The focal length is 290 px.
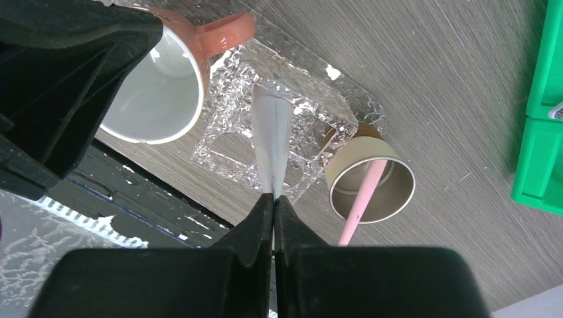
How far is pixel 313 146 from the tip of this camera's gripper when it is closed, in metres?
0.090

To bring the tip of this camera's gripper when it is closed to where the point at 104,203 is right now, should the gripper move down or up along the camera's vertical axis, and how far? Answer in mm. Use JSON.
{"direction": "down", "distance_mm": 32}

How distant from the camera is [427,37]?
267 mm

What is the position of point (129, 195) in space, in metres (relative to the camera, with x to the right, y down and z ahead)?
(-0.184, 0.040, 0.354)

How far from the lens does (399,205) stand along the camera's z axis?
0.889ft

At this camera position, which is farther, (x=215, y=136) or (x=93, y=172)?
(x=93, y=172)

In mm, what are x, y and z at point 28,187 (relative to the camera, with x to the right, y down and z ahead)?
(-76, 8, 87)

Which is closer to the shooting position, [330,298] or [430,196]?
[330,298]

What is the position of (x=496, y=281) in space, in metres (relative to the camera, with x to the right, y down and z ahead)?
(0.391, 0.213, 0.508)

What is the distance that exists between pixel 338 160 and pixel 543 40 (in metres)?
0.206

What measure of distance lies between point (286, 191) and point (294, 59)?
0.125m

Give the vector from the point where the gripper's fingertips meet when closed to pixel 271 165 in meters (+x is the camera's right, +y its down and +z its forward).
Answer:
(-0.001, -0.016, 0.004)

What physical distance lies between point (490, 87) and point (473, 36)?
6.3cm

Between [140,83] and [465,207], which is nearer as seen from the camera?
[140,83]

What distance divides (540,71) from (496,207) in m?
0.215

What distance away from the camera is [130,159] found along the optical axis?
0.329 metres

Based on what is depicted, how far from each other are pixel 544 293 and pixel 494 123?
441 millimetres

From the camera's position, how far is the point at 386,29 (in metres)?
0.261

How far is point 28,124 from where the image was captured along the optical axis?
0.085 meters

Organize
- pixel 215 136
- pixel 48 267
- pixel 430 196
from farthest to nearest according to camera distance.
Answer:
pixel 48 267 > pixel 430 196 > pixel 215 136

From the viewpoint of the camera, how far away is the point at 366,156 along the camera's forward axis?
237mm

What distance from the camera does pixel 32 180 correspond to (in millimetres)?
86

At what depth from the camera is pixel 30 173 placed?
82 millimetres

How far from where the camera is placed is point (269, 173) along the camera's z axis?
15.0 centimetres

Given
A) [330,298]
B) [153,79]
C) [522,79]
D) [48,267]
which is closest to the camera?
[330,298]

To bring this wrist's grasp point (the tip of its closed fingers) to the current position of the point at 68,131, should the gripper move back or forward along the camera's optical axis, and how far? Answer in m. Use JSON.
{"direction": "back", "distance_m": 0.044}

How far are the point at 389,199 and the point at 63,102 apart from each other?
26.7cm
